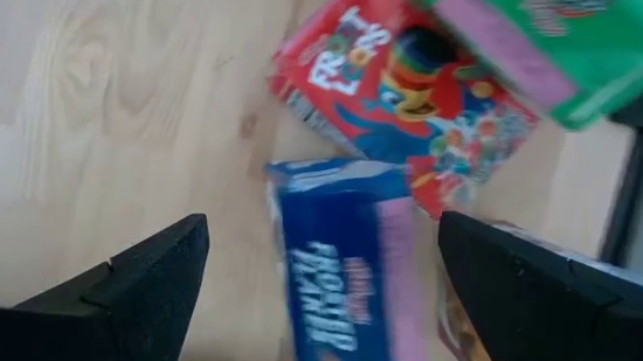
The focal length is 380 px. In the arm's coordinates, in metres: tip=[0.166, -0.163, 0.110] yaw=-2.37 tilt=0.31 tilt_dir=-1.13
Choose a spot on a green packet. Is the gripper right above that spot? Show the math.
Green packet: pixel (546, 9)
Spot straight below the gripper: (283, 181)
Gap right in the picture ~ 0.072 m
Gap up in the picture ~ 0.065 m
Picture right, in the arm's axes = (cos(yaw), sin(yaw)) = (cos(-2.37), sin(-2.37)) = (-0.717, -0.697)
Picture up, in the arm's axes = (-sin(yaw), cos(yaw)) = (0.697, -0.717)
Move = gap right * picture right + gap up * picture up = 0.072 * (-0.717, -0.697) + 0.065 * (0.697, -0.717) = (-0.006, -0.097) m
Goal = tip + move = (0.166, -0.163) + (-0.006, -0.097) = (0.160, -0.260) m
Length of the move = sqrt((-0.006)**2 + (-0.097)**2) = 0.097 m
Lined up (within 0.02 m)? 0.097 >= 0.02, so no
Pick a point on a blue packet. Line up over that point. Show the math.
Blue packet: pixel (341, 200)
Spot straight below the gripper: (283, 181)
Gap right in the picture ~ 0.007 m
Gap up in the picture ~ 0.007 m, after correcting for the viewing angle (in raw pixels, the point is below the landing spot)
Picture right, in the arm's axes = (cos(yaw), sin(yaw)) = (cos(-2.37), sin(-2.37)) = (-0.717, -0.697)
Picture up, in the arm's axes = (-sin(yaw), cos(yaw)) = (0.697, -0.717)
Move = gap right * picture right + gap up * picture up = 0.007 * (-0.717, -0.697) + 0.007 * (0.697, -0.717) = (0.000, -0.010) m
Goal = tip + move = (0.166, -0.163) + (0.000, -0.010) = (0.166, -0.173) m
Length of the move = sqrt(0.000**2 + (-0.010)**2) = 0.010 m
Already lined up (within 0.02 m)? 0.010 < 0.02, so yes
